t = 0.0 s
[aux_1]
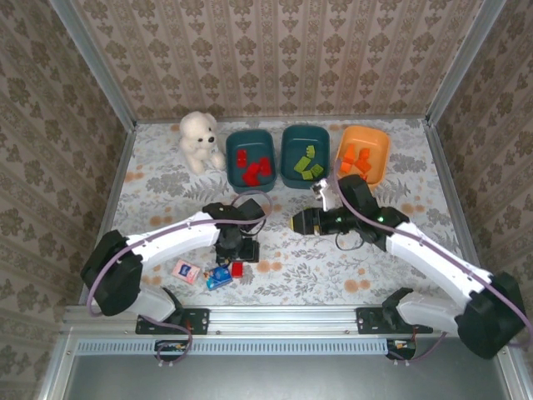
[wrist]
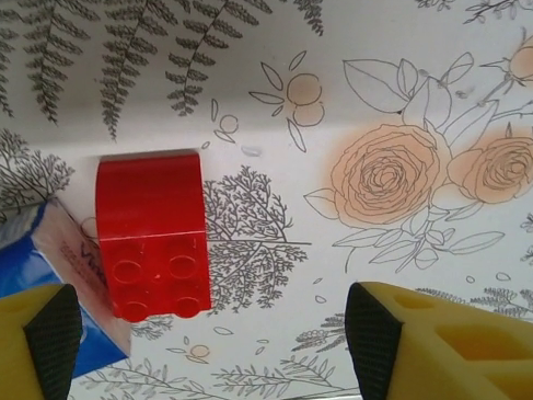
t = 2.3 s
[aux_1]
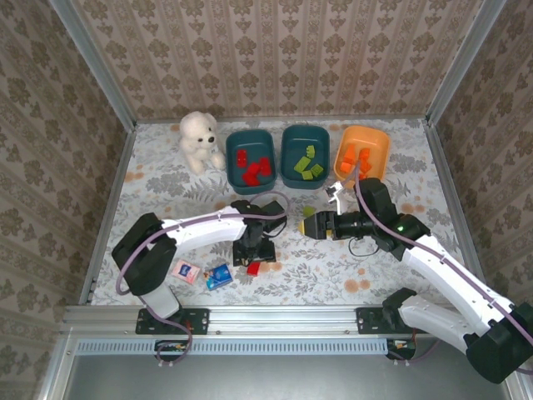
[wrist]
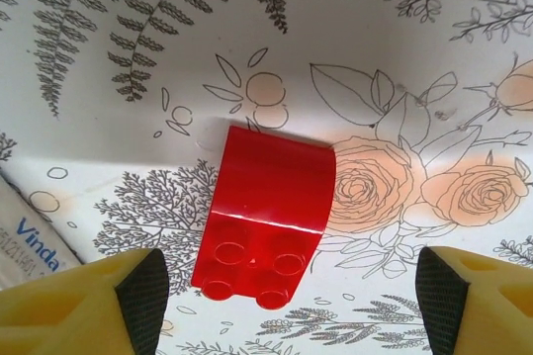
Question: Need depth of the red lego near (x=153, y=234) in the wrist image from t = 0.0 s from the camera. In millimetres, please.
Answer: 123 millimetres

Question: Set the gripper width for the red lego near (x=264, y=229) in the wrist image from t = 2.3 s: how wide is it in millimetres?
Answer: 31 millimetres

